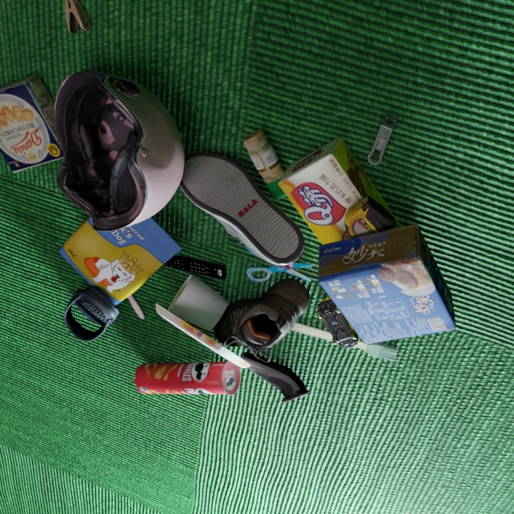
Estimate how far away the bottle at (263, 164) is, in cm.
104.8
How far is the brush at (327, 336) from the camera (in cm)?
123.3
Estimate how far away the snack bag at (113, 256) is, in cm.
120.9
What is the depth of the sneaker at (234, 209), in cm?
109.8
